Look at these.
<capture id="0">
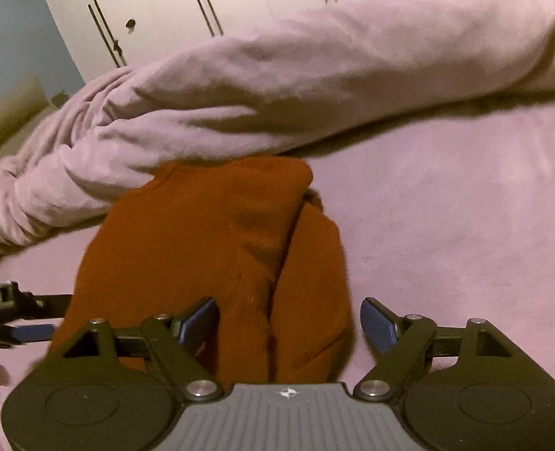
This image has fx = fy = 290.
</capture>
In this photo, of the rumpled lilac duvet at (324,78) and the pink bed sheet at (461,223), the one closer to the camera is the pink bed sheet.
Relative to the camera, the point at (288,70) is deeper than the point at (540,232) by 0.120 meters.
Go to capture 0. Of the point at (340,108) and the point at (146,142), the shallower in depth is the point at (340,108).
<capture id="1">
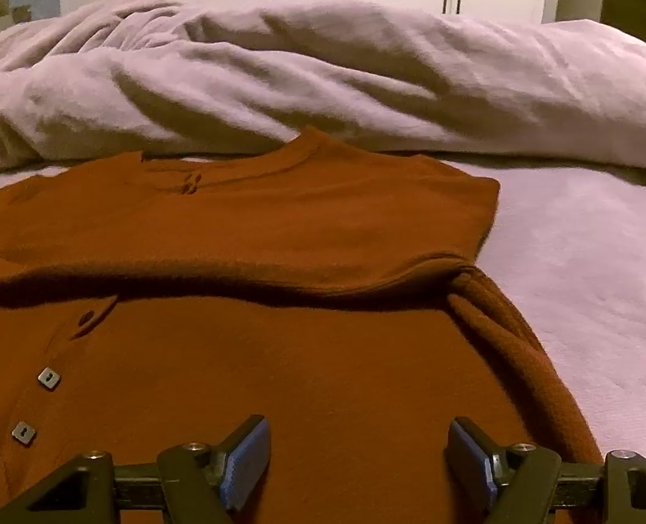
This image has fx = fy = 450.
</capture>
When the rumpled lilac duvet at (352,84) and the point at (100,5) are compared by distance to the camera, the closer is the rumpled lilac duvet at (352,84).
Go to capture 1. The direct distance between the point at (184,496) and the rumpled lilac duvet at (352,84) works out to 0.416 meters.
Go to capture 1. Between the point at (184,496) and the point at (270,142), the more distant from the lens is the point at (270,142).
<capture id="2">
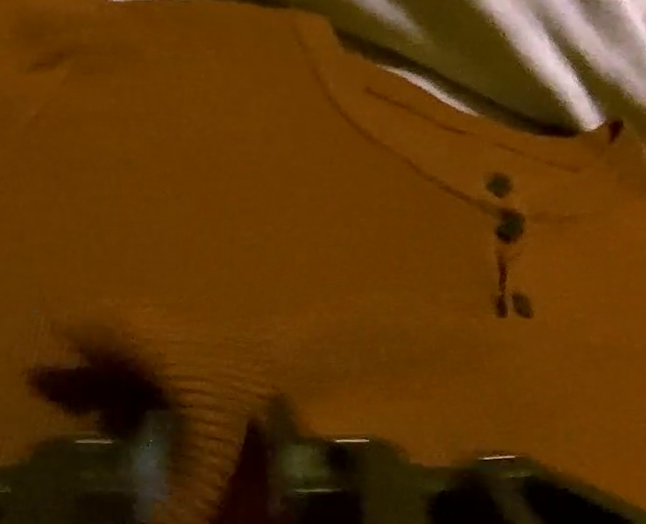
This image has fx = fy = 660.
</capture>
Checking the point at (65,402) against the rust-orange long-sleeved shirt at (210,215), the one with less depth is the point at (65,402).
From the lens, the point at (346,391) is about 0.169 meters away.
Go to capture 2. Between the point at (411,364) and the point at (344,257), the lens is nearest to the point at (411,364).
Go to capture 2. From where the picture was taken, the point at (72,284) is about 0.169 meters away.
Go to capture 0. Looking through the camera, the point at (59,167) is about 0.399 meters away.
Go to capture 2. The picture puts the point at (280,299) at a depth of 0.200 meters.
